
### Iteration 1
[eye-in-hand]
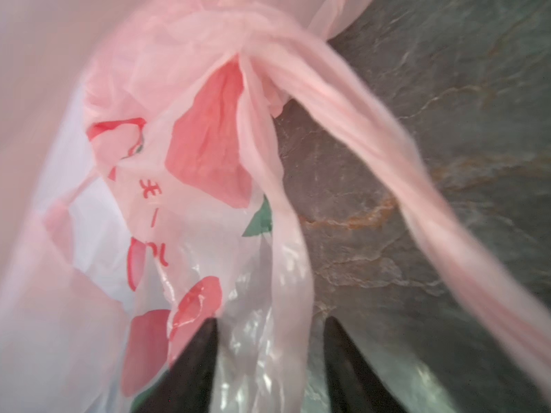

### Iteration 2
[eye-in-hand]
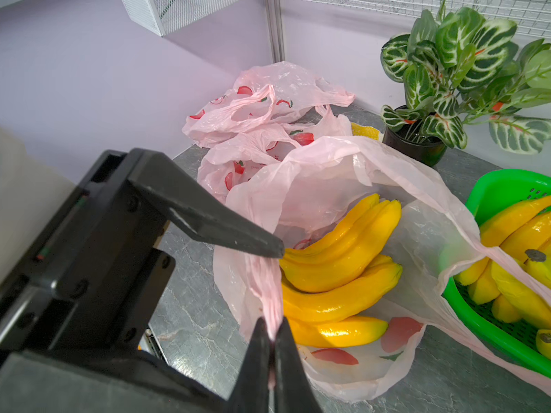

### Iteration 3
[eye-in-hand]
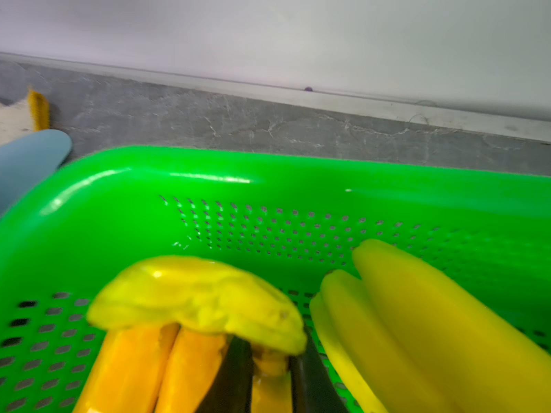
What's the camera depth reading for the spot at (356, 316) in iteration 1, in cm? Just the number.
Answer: 11.5
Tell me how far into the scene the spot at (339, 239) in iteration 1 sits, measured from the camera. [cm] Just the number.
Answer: 12.4
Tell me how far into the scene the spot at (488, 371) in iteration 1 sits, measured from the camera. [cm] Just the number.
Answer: 7.8
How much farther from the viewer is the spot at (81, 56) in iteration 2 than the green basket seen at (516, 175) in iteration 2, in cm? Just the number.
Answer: 6.5
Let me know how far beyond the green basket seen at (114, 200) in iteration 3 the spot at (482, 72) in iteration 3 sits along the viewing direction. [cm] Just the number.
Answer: 6.8
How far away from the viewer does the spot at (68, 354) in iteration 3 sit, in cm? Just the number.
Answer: 12.1
